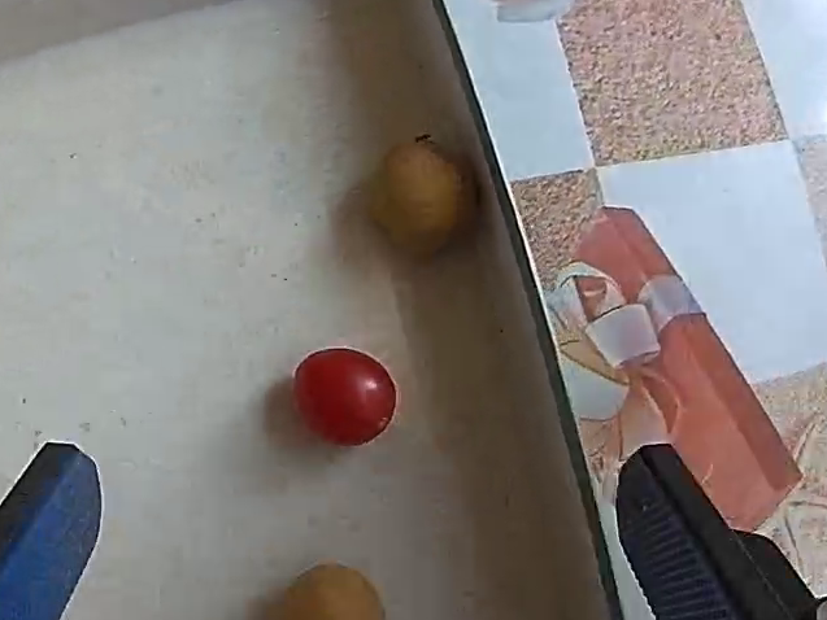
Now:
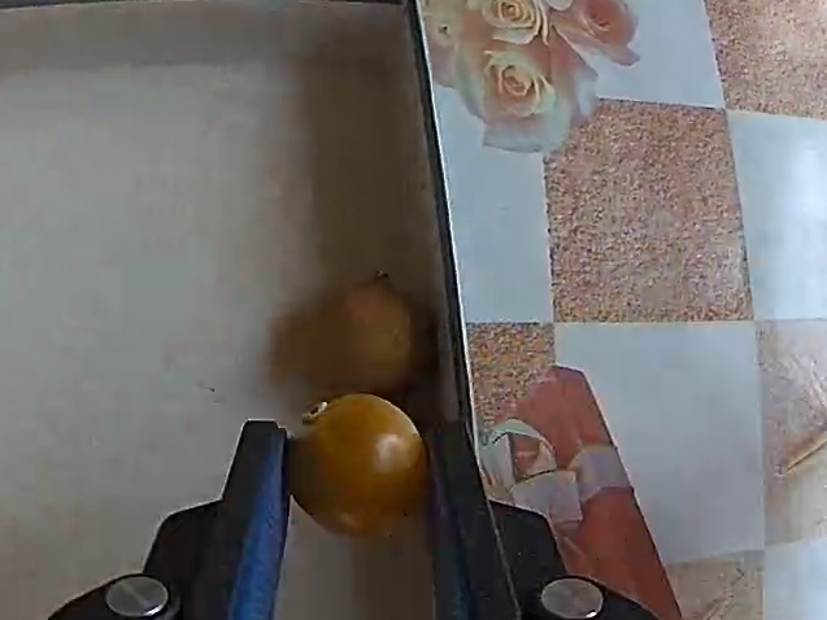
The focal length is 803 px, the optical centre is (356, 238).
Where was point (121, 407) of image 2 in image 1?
[204, 312]
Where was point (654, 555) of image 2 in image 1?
[739, 376]
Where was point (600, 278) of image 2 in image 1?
[632, 121]
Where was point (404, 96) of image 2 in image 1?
out of view
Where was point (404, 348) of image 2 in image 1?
[452, 197]
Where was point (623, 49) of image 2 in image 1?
out of view
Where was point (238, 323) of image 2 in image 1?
[300, 215]
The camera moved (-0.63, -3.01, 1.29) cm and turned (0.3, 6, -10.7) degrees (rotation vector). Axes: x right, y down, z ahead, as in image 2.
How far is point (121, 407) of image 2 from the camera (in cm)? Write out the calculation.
In image 1: (204, 312)
Lens distortion: too large to triangulate
Estimated depth ≈ 18.2 cm
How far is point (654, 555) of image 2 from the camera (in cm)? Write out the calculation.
In image 1: (739, 376)
Lens distortion: too large to triangulate
Estimated depth ≈ 19.1 cm
